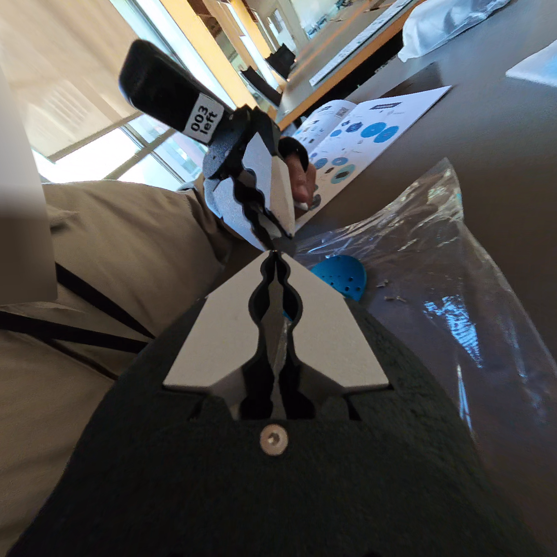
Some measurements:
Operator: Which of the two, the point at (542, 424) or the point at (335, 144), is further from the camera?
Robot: The point at (335, 144).
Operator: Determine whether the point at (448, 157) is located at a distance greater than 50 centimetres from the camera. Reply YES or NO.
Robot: NO.
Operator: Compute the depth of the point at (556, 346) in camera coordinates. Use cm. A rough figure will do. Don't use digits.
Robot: Eleven centimetres.
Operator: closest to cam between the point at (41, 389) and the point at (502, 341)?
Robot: The point at (502, 341).
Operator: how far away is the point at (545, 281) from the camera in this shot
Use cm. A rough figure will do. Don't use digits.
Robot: Thirteen centimetres.
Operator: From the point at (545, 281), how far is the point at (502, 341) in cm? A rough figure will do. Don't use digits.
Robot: Four centimetres.
